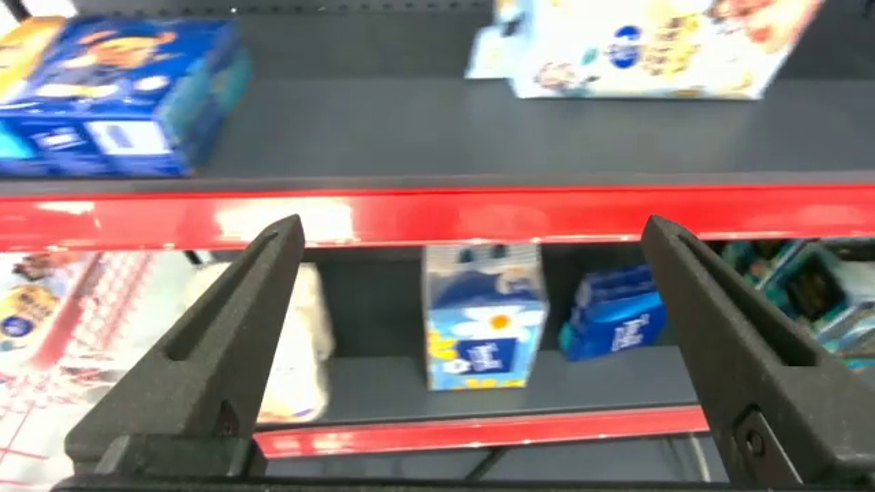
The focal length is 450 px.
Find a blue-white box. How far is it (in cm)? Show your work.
Pixel: (481, 328)
Edges: (425, 319), (548, 313)
Apparent span = √((548 - 425)² + (319 - 313)²) = 123 px
Actual span ≈ 13.9 cm
Distance = focal length × actual span / apparent span = 450 × 13.9 / 123 = 50.9 cm
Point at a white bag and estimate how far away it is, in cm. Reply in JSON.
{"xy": [293, 343], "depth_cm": 50.3}
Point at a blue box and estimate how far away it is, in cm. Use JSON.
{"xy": [116, 89], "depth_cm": 27.3}
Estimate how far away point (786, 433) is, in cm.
7.0
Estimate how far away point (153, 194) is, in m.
0.285
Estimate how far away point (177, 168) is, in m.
0.285
